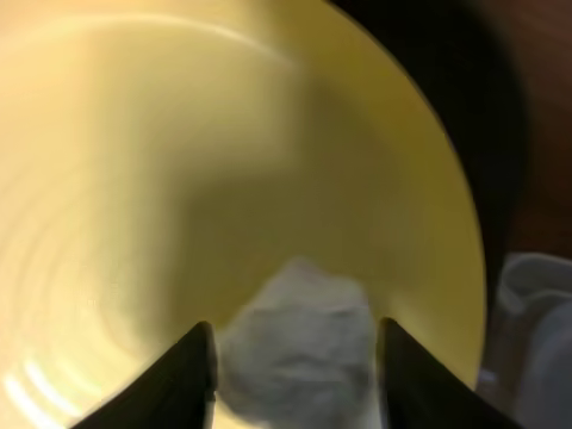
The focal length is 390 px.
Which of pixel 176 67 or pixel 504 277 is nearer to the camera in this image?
pixel 176 67

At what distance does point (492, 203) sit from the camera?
5.51 inches

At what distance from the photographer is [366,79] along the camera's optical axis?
4.74 inches

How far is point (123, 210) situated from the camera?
0.368ft

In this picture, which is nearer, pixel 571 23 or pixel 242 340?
pixel 242 340

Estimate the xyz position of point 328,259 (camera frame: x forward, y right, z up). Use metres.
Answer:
(0.124, 0.014, -0.014)

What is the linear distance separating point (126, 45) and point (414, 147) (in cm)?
8.9

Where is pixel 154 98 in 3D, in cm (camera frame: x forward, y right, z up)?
(11.2, -3.8, 3.4)

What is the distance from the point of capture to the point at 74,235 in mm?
110

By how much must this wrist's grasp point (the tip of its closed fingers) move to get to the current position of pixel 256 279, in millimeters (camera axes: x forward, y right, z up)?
(26, -9, 14)

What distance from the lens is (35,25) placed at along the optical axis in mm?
96

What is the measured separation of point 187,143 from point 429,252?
82mm

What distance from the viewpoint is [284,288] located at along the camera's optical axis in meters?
0.118

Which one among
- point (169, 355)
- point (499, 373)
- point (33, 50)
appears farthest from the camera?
point (499, 373)

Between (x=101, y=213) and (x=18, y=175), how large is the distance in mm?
24

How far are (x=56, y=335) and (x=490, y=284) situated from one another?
142 mm

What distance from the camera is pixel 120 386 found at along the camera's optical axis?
0.371ft

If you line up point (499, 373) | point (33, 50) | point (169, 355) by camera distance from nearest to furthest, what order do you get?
point (169, 355), point (33, 50), point (499, 373)

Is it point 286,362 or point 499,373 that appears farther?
point 499,373

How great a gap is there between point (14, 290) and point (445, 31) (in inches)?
6.28

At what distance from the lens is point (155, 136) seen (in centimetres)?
11.3

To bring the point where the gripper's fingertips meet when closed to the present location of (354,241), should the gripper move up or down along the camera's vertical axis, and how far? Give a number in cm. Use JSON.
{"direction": "up", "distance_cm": 2.6}

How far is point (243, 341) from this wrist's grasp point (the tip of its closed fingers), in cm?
1.1

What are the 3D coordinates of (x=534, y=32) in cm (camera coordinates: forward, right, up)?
(14.7, 9.6, 7.0)

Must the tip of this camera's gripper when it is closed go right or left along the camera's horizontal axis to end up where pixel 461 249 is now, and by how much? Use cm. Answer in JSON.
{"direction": "right", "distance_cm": 5.5}

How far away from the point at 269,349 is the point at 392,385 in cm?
3.2

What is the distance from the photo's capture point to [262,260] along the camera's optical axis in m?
0.121
